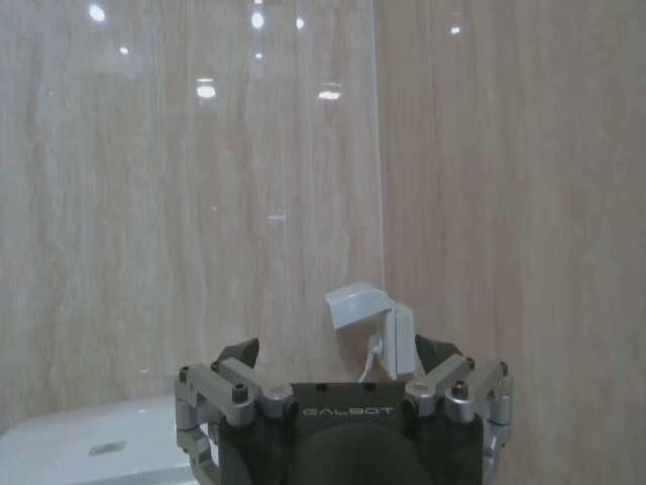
From this vantage point, how far off is the spot at pixel <176, 326>, in centimeters?
=> 67.1
What's the range from the camera to the spot at pixel <235, 263>, in centimeters?
=> 69.2
What's the range from the camera to the spot at pixel <448, 287>, in centimeters?
=> 47.8
How far is the spot at pixel <420, 192> from where the picture was taken, in centimeters?
=> 55.9
the camera and the spot at pixel <87, 300> more than 100 cm apart? Write 1 for yes and 0 for no.
=> 0
what is distance of the spot at pixel <105, 333> to the camera
[centimeters]
=> 65.0
camera to the spot at pixel <237, 117> distance pls
[centimeters]
=> 70.0
